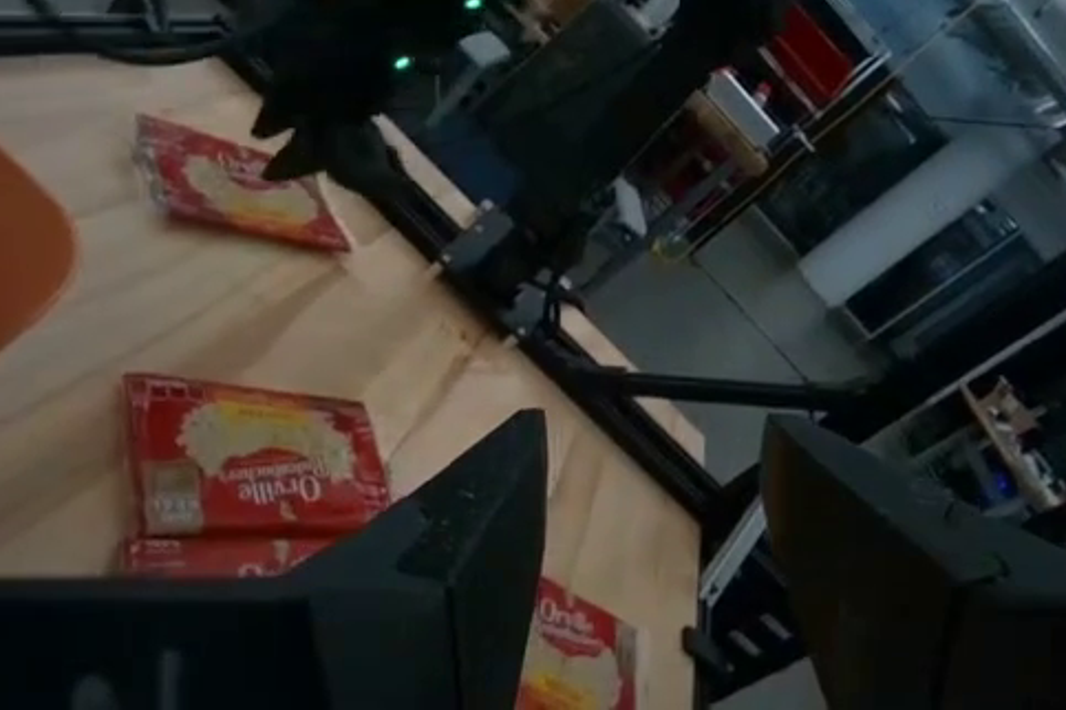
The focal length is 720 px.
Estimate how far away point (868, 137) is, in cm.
472.0
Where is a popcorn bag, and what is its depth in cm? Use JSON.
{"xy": [254, 459], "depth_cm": 42.6}
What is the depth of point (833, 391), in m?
0.726
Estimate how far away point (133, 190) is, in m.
0.496
